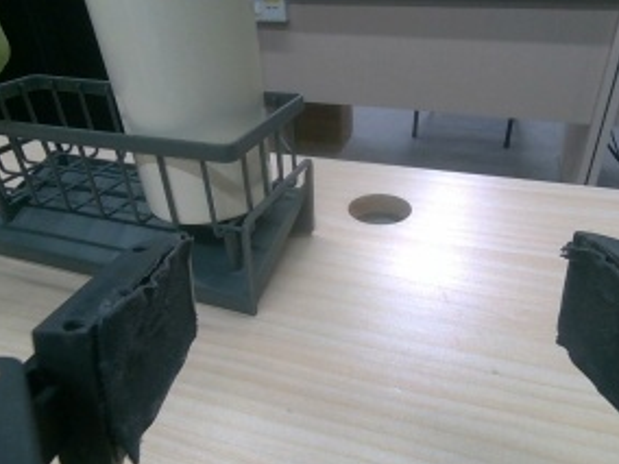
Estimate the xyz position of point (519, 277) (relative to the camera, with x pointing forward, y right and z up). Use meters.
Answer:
(0.295, 0.134, -0.029)

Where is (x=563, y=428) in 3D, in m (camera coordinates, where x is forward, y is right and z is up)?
(0.204, 0.112, -0.087)

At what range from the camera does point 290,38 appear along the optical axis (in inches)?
62.62

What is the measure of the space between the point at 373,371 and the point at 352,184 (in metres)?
0.21

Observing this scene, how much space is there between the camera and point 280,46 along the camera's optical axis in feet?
5.32

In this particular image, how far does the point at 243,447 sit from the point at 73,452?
0.491 ft

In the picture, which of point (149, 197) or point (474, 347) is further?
point (149, 197)

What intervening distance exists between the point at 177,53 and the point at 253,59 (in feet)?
0.14

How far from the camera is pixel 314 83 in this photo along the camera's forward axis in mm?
1660

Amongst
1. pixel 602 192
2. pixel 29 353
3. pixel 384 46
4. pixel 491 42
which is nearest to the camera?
pixel 29 353

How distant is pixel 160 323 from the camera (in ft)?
0.27

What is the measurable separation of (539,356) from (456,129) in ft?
7.36

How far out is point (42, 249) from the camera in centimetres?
32.6

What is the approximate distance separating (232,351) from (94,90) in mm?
233

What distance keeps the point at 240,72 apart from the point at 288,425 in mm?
173

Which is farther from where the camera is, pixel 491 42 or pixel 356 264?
pixel 491 42

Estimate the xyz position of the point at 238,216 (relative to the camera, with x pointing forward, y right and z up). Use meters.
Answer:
(0.279, -0.041, 0.009)

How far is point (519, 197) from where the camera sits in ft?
1.27

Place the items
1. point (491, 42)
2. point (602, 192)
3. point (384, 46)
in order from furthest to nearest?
point (384, 46)
point (491, 42)
point (602, 192)

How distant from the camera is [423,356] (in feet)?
0.80

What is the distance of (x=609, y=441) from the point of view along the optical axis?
0.20 m

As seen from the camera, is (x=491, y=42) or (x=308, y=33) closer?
(x=491, y=42)

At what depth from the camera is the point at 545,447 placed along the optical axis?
197 millimetres
